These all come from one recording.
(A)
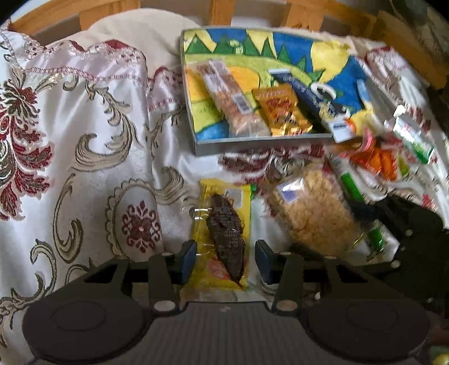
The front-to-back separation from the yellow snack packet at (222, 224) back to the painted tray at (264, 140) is 5.2 centimetres.
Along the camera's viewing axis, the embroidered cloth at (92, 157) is 15.4 centimetres out.
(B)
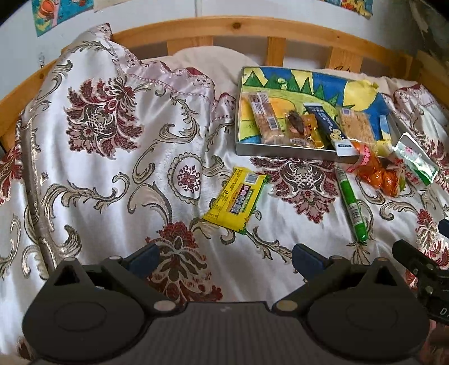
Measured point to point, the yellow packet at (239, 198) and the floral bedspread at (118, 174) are 17.7 centimetres apart.
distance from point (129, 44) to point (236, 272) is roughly 57.8 centimetres
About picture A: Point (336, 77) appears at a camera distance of 33.1 centimetres.
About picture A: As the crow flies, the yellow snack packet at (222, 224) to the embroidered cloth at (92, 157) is 13.1 centimetres.
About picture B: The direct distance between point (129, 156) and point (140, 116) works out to 9.9 centimetres.
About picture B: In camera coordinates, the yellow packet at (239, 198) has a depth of 28.4 centimetres.
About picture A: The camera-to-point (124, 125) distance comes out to 19.3 centimetres.
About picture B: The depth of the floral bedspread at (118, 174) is 27.0 centimetres.
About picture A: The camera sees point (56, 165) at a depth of 15.9 centimetres.
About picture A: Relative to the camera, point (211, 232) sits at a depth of 17.6 centimetres.
